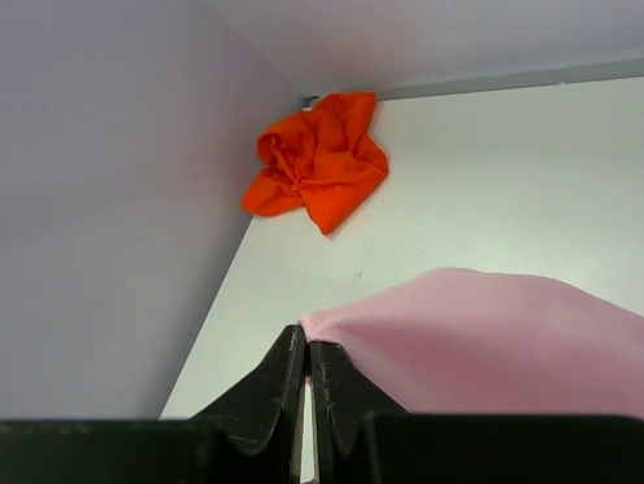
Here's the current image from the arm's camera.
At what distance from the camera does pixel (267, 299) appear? approximately 778 mm
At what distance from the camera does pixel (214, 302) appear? approximately 907 mm
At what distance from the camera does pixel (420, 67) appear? approximately 755 mm
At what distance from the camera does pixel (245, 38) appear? approximately 873 mm
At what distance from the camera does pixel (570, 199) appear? approximately 541 mm
